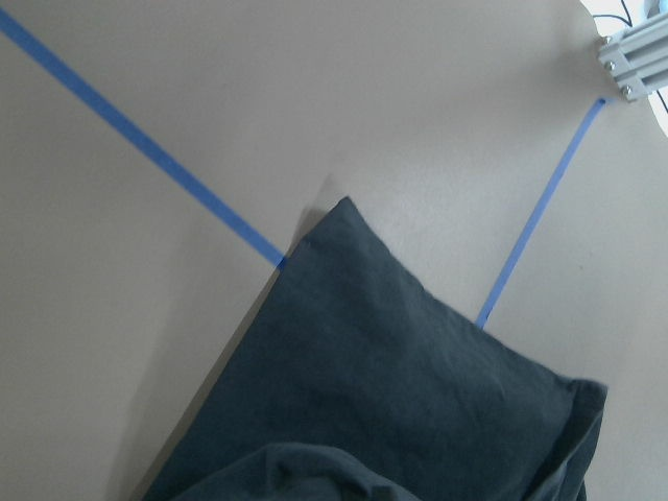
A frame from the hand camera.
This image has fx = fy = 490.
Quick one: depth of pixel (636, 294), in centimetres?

~49.3 centimetres

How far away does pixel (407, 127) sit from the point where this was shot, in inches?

~14.8 inches

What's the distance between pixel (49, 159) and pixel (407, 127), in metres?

~0.245 metres

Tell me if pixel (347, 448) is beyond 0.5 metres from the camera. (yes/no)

no

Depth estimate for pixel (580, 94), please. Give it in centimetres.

~47.8 centimetres

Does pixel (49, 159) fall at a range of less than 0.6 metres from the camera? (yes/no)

yes

